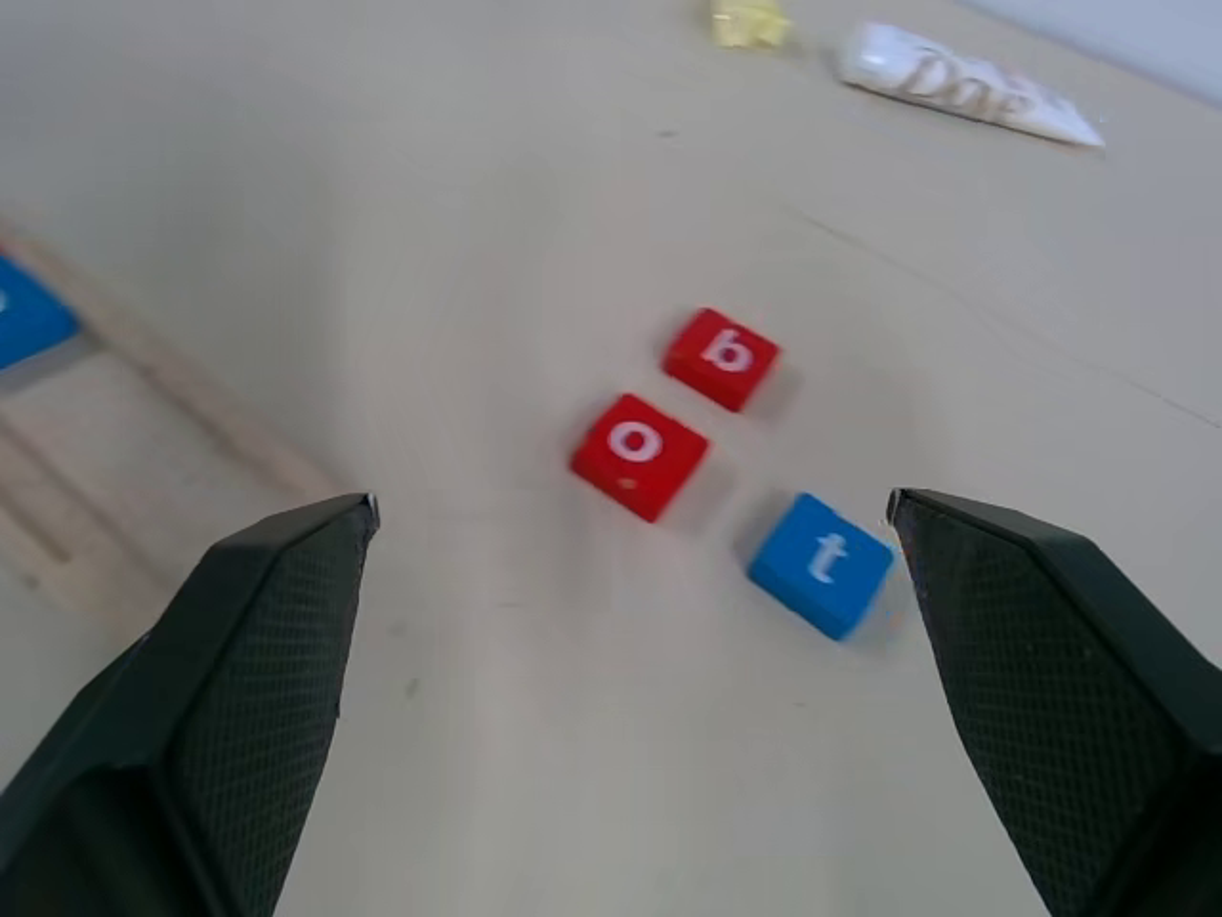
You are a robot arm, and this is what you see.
the blue block located at (825, 568) distance from lens - 0.199 m
width (the blue block located at (825, 568)) - 0.030 m
